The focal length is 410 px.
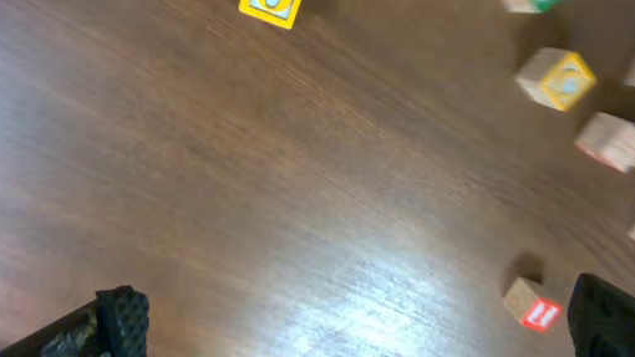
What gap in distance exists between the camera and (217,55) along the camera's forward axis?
25.4cm

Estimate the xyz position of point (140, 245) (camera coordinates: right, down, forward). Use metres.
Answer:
(-0.127, 0.048, 0.301)

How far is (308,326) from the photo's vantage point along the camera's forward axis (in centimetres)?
35.0

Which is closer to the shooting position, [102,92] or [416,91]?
[102,92]

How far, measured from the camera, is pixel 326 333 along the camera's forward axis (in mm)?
356

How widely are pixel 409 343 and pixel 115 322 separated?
1.110 ft

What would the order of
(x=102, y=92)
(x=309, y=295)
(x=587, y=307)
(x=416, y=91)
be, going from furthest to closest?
(x=309, y=295) > (x=416, y=91) > (x=102, y=92) > (x=587, y=307)

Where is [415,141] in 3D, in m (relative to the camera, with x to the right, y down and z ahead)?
(0.072, -0.028, 0.293)

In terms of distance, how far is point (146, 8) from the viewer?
0.24 meters

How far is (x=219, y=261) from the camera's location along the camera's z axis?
1.031 ft

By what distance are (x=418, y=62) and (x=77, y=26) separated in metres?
0.21

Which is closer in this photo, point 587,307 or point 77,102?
point 587,307

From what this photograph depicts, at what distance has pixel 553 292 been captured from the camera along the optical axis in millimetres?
372

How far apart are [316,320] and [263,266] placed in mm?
72

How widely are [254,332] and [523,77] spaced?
0.29 m

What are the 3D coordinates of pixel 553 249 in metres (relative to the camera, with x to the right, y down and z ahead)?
(0.212, 0.064, 0.351)

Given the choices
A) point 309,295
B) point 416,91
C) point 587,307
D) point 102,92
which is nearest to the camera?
point 587,307

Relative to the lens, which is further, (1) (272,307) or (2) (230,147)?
(1) (272,307)

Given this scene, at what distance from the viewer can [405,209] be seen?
315 mm

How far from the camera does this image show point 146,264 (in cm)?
30.7

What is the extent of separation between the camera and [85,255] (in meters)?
0.30

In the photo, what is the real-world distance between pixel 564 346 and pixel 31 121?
19.69 inches

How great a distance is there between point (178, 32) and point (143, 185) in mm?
105
